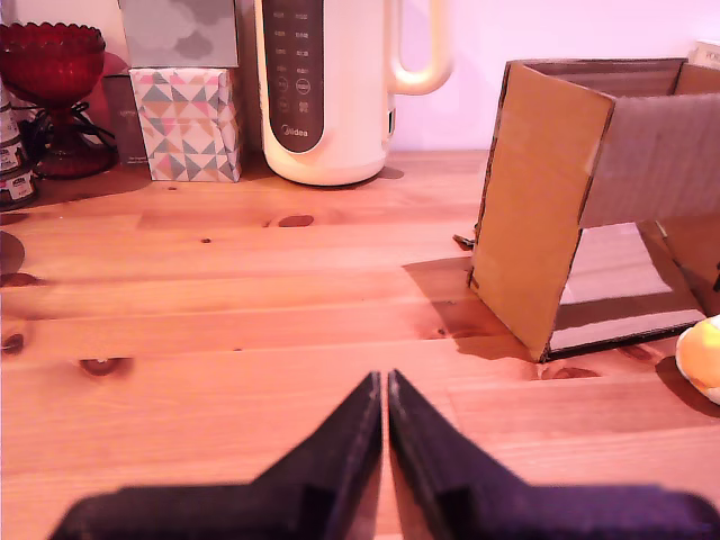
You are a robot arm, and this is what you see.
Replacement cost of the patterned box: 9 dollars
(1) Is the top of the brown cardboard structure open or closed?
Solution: It is open.
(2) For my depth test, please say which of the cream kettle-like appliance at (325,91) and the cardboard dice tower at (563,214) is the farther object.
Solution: The cream kettle-like appliance
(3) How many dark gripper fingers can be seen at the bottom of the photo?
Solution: There are two gripper fingers.
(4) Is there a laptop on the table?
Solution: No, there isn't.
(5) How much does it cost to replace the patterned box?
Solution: It costs 9 dollars to replace the patterned box.
